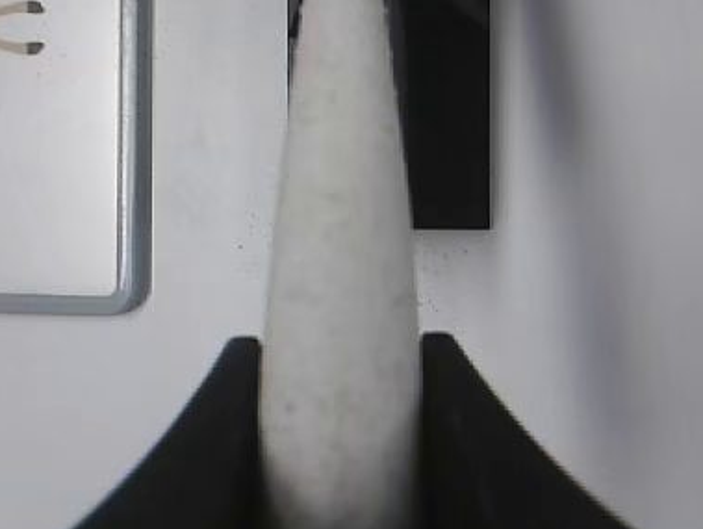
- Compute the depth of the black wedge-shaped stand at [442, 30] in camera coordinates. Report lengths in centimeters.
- 33.7 centimeters
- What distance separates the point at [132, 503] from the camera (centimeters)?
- 8.1 centimeters
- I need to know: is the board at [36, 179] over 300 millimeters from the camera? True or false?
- true
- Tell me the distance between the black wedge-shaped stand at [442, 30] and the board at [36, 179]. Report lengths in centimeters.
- 16.9 centimeters
